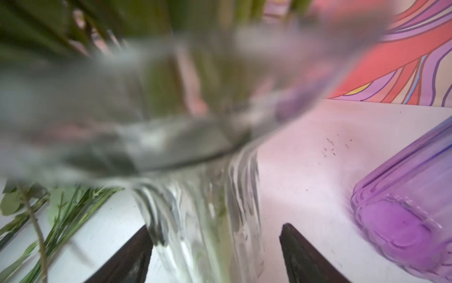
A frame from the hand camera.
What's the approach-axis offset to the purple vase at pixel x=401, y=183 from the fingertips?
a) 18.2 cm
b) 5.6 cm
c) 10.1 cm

b) 5.6 cm

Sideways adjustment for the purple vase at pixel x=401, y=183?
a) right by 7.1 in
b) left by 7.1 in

a) right by 7.1 in

